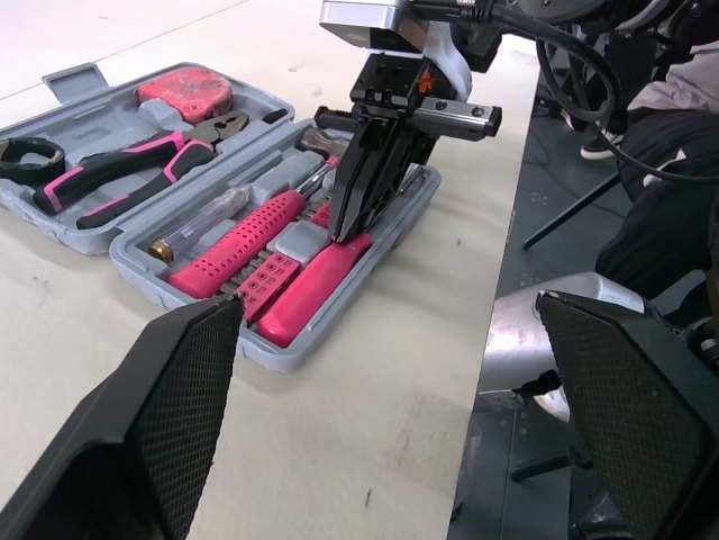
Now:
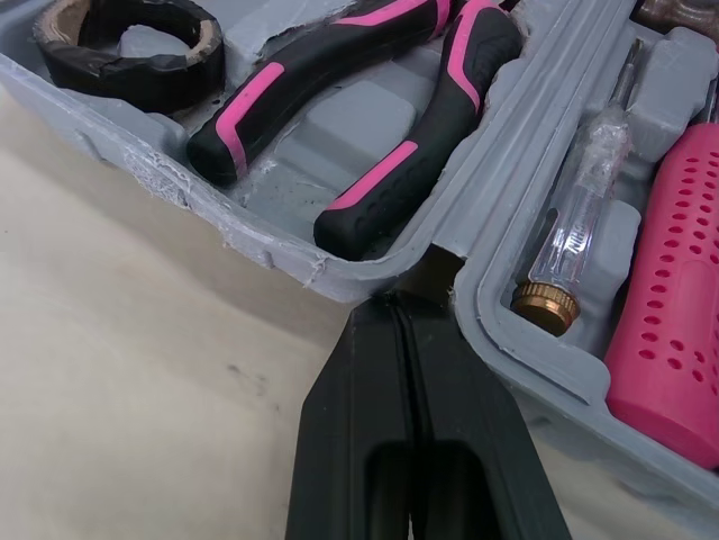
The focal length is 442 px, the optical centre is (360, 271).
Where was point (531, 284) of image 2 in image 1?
[155, 241]
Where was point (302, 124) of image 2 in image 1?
[96, 192]
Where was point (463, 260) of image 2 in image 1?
[123, 231]
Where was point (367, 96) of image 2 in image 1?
[129, 179]
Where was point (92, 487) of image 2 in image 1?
out of view
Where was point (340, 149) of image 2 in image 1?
[108, 199]
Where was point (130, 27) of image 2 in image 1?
[27, 153]
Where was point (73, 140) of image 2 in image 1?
out of view
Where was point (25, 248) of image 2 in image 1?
out of view
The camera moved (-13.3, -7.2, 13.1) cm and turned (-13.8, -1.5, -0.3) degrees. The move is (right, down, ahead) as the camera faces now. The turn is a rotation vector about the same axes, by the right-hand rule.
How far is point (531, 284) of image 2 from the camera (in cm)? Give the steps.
Same point in image 1: (155, 241)
Lens distortion: small
With the camera's turn undone = (155, 241) rotated by (13.8, 1.5, 0.3) degrees = (160, 130)
Shift in x = 160 - 531 = -371 px
Pixels from centre = 160 - 360 = -200 px
Depth = (focal length * move right - pixels from centre * move ahead) / shift = (442 * (-13.3) - (-200) * 13.1) / (-371) = (-5878.6 - (-2620)) / (-371) = -3258.6 / (-371) = 8.8 cm
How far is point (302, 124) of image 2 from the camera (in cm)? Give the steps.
Same point in image 1: (96, 192)
Lens distortion: small
With the camera's turn undone = (96, 192) rotated by (13.8, 1.5, 0.3) degrees = (93, 76)
Shift in x = 93 - 302 = -209 px
Pixels from centre = 93 - 360 = -267 px
Depth = (focal length * move right - pixels from centre * move ahead) / shift = (442 * (-13.3) - (-267) * 13.1) / (-209) = (-5878.6 - (-3497.7)) / (-209) = -2380.9 / (-209) = 11.4 cm
